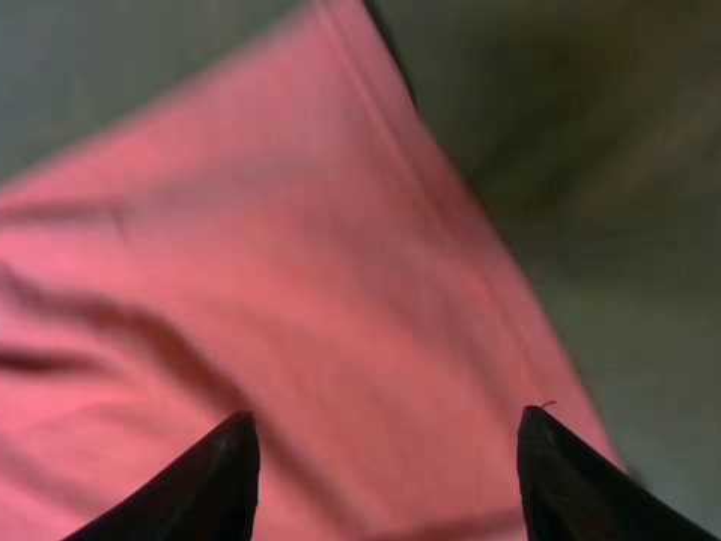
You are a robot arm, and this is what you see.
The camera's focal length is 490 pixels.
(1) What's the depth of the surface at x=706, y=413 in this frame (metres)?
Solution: ~0.161 m
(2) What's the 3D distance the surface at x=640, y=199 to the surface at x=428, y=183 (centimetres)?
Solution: ~7.8 cm
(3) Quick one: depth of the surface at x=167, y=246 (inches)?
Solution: ~9.0 in
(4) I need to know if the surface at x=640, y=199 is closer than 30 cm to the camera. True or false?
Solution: True
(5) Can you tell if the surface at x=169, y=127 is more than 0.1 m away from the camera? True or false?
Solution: True
